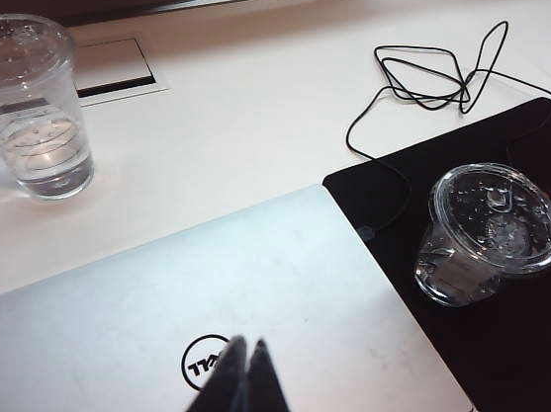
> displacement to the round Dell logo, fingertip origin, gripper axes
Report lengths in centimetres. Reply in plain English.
The fingertips need to go 5.6 centimetres left, 20.1 centimetres down and 15.6 centimetres forward.
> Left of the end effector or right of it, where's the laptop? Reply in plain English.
Going by the photo, left.
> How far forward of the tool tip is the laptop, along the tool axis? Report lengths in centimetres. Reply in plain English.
19.8 centimetres.
